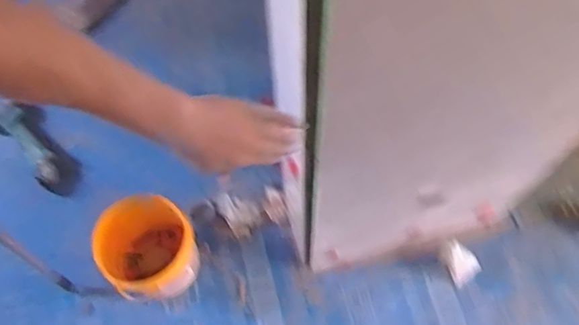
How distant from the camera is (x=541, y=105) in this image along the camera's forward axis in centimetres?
103.0

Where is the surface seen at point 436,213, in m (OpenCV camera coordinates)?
(0.369, 0.127, 1.301)

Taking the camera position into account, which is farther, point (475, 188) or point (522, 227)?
point (522, 227)

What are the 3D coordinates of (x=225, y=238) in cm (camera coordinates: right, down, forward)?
(-18.1, 21.4, 147.0)

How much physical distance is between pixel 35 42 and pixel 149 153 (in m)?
1.375

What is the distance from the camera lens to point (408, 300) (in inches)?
53.80

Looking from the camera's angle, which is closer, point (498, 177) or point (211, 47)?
point (498, 177)

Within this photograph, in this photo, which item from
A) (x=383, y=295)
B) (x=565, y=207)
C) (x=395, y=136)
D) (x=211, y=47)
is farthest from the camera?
(x=211, y=47)

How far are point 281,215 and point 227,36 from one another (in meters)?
0.651

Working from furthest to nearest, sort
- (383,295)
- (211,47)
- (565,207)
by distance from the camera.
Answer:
(211,47) > (565,207) > (383,295)

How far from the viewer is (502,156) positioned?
3.679 feet

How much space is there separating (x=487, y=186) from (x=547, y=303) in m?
0.525

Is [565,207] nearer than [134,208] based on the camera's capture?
No

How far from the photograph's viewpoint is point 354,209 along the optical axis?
122.3cm

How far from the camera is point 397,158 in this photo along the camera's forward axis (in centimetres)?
116.1

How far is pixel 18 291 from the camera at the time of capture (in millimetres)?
1396

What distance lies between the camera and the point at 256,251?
1.458m

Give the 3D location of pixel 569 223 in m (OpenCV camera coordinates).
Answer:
(0.829, 0.182, 1.537)

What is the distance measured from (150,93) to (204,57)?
1.268m

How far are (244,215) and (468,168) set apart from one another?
629 mm

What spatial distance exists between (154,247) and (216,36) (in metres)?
0.734

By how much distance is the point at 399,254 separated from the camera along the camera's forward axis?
1.416 m

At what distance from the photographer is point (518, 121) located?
1.058 meters
